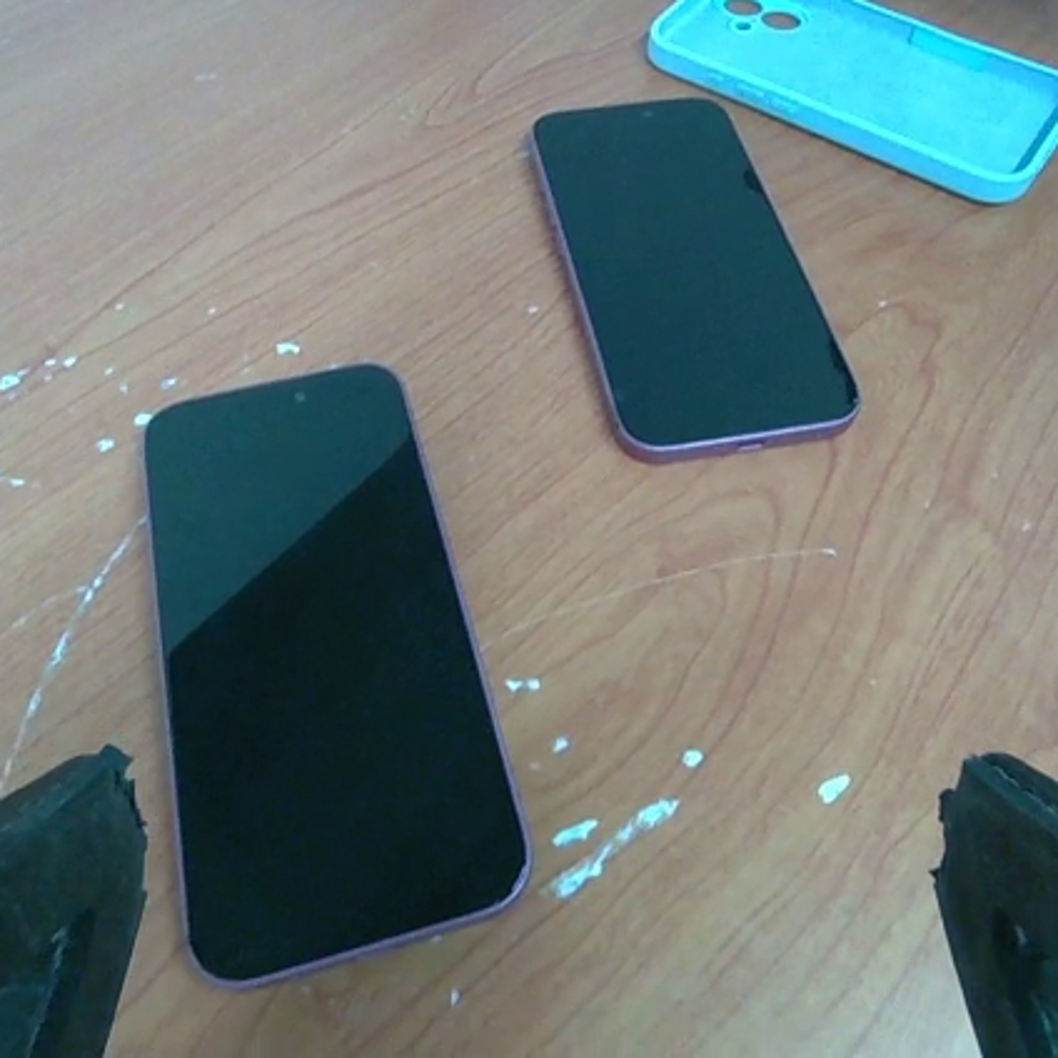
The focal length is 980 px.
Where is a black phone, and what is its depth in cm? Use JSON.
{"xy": [348, 809], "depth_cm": 20.5}
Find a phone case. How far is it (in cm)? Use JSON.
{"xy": [946, 108], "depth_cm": 35.8}
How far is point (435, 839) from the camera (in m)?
0.202
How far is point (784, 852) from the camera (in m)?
0.208
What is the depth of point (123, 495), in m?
0.258
